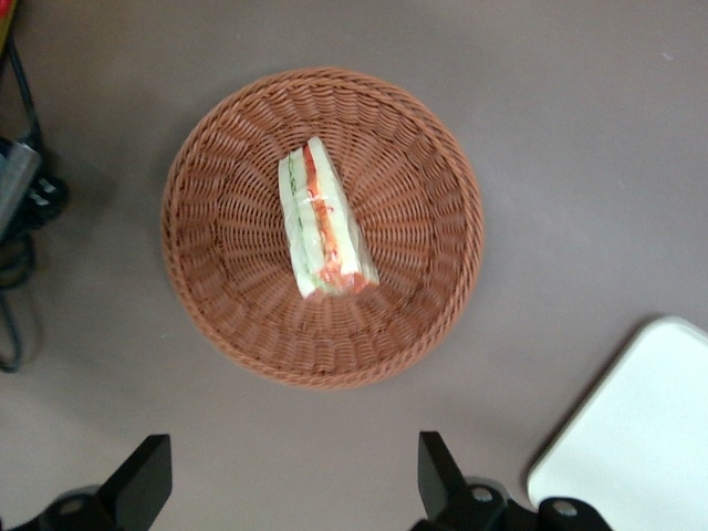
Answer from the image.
> Find the distance between the sandwich at (320, 231) and the camera.
33.3 cm.
> Which sits in front relative to the camera, the tray at (642, 444) or the point at (260, 106)?
The point at (260, 106).
> Work out which of the point at (593, 34) and the point at (575, 470) is closer to the camera.
The point at (593, 34).
> please estimate depth for the point at (638, 208)
43.6 cm.
